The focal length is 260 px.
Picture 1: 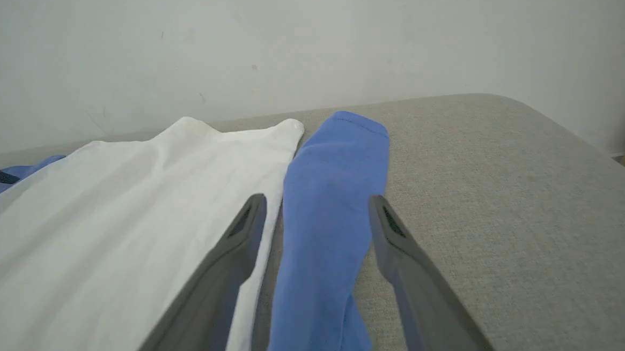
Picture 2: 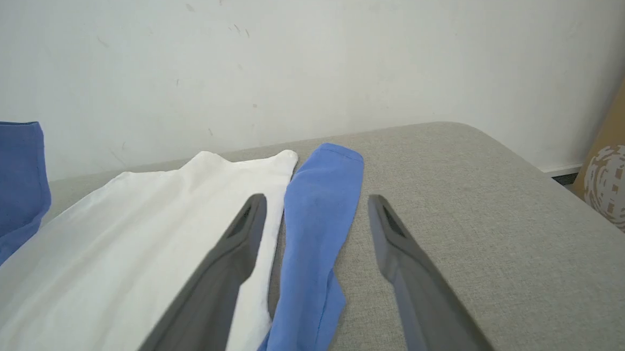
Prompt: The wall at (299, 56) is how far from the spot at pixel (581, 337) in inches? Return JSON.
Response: {"estimate_in": 23.2}

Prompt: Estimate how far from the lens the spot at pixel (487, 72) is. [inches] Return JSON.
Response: {"estimate_in": 23.9}

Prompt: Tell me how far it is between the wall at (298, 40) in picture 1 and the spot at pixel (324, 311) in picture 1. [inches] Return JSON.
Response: {"estimate_in": 19.1}

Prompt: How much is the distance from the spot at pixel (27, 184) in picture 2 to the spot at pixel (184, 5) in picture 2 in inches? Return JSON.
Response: {"estimate_in": 15.8}

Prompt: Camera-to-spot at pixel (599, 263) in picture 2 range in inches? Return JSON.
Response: {"estimate_in": 8.6}

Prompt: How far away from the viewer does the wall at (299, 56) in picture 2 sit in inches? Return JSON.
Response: {"estimate_in": 22.4}

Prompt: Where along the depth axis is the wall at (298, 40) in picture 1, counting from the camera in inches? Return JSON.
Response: {"estimate_in": 19.6}

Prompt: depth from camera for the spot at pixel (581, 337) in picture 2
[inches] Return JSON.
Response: {"estimate_in": 7.0}

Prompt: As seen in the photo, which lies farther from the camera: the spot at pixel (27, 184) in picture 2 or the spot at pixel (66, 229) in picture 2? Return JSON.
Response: {"estimate": "spot at pixel (66, 229) in picture 2"}

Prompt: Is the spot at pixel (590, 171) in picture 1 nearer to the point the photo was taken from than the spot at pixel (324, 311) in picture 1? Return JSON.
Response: {"estimate": false}

